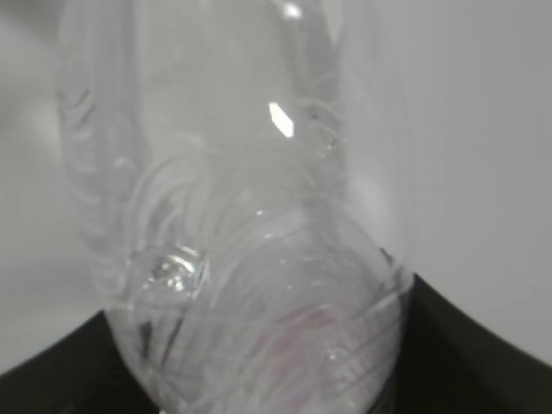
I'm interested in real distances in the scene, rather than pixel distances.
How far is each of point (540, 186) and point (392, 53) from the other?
0.443 feet

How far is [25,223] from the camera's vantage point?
0.675 ft

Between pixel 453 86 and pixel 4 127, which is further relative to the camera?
pixel 453 86

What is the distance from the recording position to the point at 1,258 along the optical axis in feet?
0.66

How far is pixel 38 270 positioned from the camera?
8.57 inches

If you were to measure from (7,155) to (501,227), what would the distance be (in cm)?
27.9

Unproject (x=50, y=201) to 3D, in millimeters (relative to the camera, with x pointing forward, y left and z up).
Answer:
(213, 109, 3)

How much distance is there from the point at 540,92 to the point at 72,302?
308 millimetres

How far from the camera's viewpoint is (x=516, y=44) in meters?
0.28

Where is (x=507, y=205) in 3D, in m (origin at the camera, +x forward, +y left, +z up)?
(0.282, -0.149, 0.001)

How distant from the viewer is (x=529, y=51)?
0.922ft

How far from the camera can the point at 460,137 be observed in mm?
296

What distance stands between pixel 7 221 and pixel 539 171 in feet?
0.98

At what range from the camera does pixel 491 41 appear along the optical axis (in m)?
0.29

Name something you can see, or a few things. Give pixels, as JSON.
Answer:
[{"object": "bottle", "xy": [251, 214]}]

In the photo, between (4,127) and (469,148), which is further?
(469,148)

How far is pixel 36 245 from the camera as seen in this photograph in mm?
213
